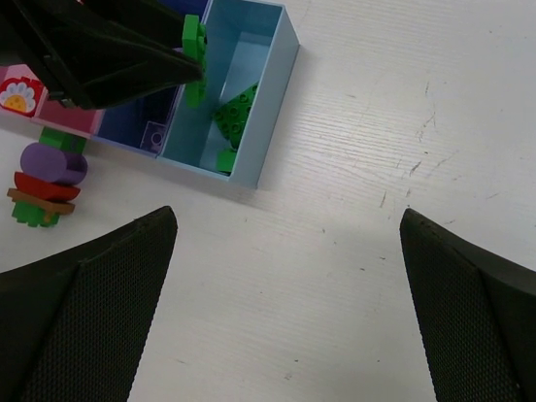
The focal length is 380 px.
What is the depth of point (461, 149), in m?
0.36
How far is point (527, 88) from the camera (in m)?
0.36
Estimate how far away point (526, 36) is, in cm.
36.8
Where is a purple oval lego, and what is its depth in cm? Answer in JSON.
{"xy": [45, 163], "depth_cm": 41.8}
